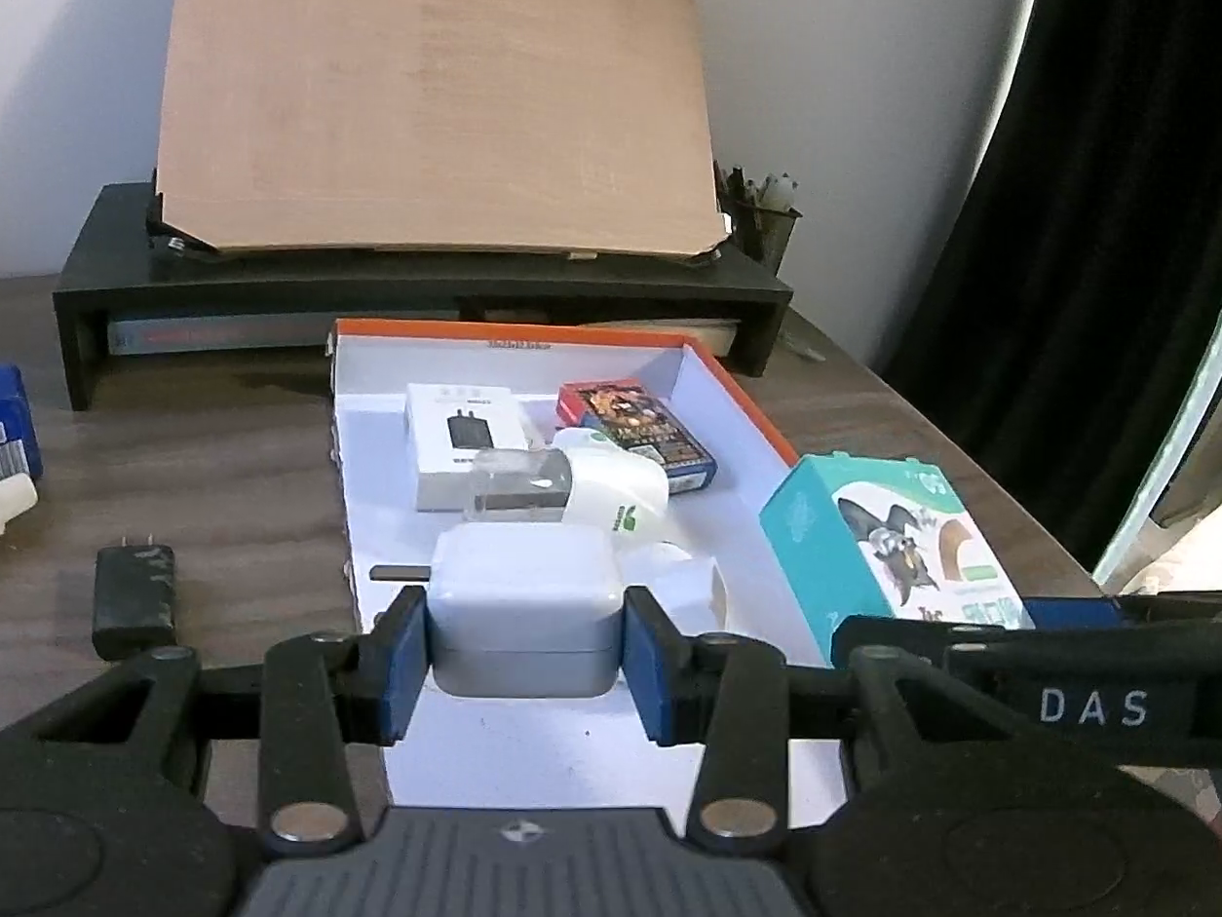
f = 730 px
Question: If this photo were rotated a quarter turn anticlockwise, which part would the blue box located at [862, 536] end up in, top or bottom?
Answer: top

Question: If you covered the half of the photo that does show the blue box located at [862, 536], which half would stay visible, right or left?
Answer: left

